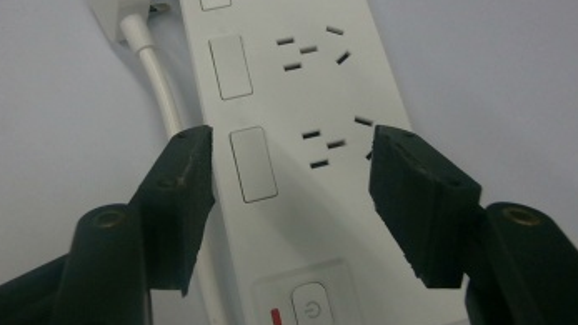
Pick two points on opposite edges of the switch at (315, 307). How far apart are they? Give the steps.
Actual span ≈ 1.3 cm
Endpoints: (295, 312), (329, 304)
Apparent span = √((329 - 295)² + (312 - 304)²) = 35 px
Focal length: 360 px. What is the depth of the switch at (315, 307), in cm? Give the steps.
Depth = focal length × actual span / apparent span = 360 × 1.3 / 35 = 13.4 cm
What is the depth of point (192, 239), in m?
0.077
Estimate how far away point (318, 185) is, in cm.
14.6
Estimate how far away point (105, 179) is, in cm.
17.0
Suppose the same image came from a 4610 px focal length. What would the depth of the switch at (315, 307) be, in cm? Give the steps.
Depth = focal length × actual span / apparent span = 4610 × 1.3 / 35 = 171.2 cm
